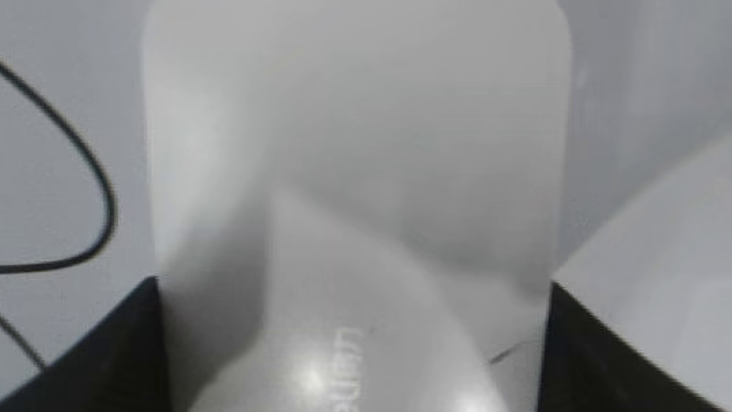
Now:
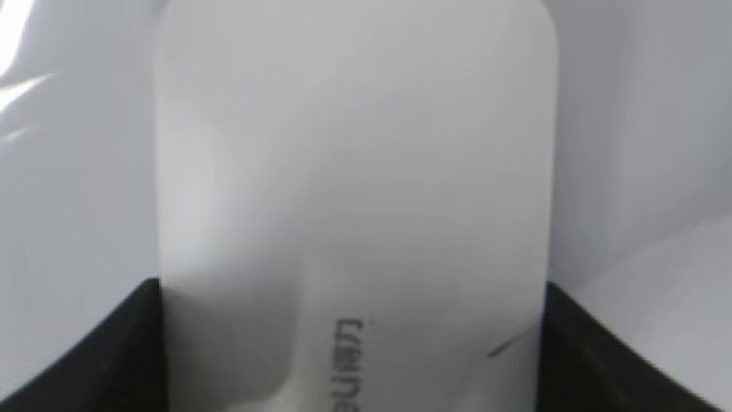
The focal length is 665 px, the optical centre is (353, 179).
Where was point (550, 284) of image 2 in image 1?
on the gripper
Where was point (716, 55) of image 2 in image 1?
out of view
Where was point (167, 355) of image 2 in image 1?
on the gripper
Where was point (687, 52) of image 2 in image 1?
out of view
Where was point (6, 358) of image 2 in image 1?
out of view
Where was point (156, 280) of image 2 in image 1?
on the gripper
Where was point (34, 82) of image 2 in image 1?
out of view
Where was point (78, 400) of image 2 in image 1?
on the gripper
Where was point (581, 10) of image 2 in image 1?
out of view
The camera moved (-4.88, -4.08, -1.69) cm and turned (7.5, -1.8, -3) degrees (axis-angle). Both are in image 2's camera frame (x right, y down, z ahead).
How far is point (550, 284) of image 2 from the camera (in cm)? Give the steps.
Same point in image 1: it moves with the camera, so can't triangulate
Estimated depth ≈ 11.1 cm
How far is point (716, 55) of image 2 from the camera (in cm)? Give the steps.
Same point in image 1: out of view, so can't triangulate
Estimated depth ≈ 11.9 cm
